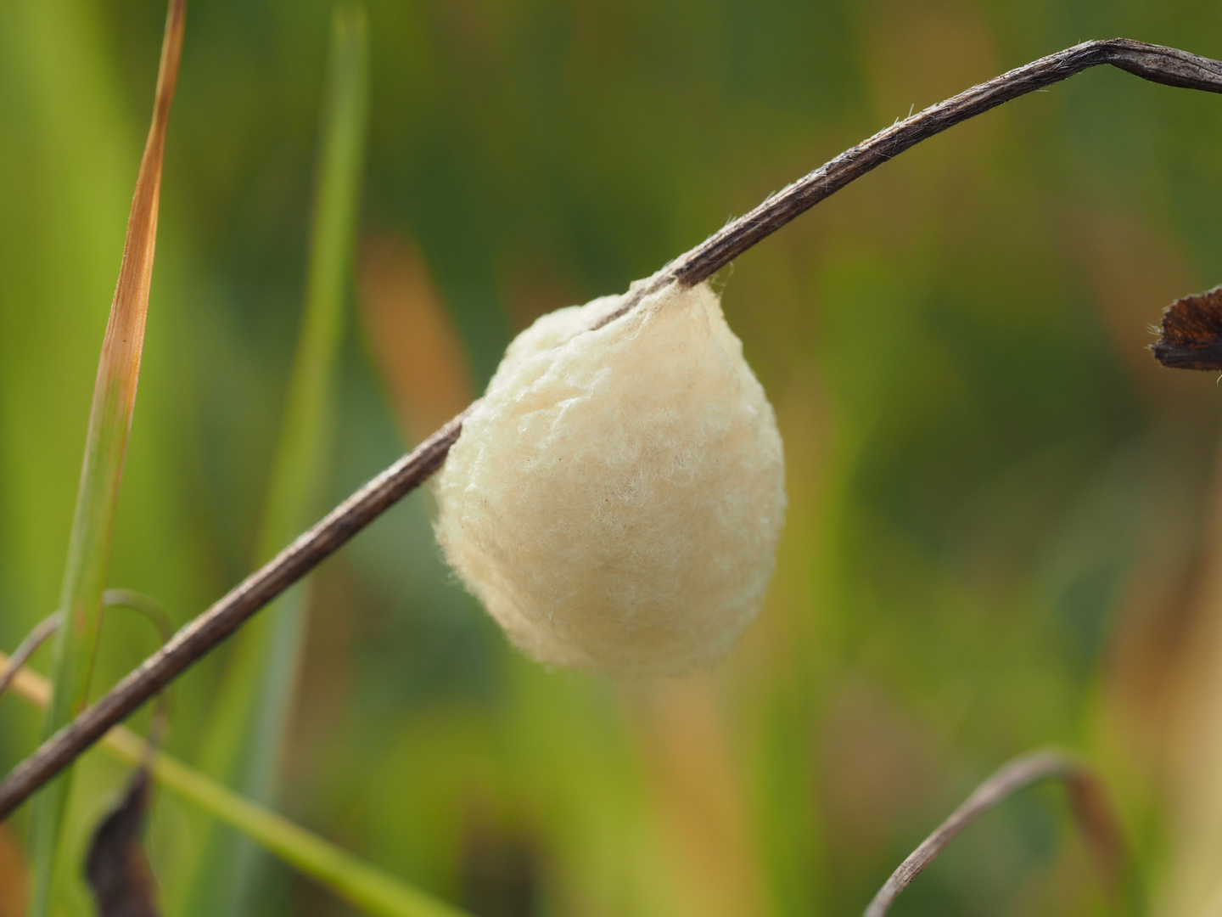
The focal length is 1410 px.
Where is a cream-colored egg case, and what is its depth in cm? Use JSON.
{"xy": [617, 489], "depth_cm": 3.9}
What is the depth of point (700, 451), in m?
0.039
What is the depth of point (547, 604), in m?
0.040
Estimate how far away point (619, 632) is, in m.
0.041
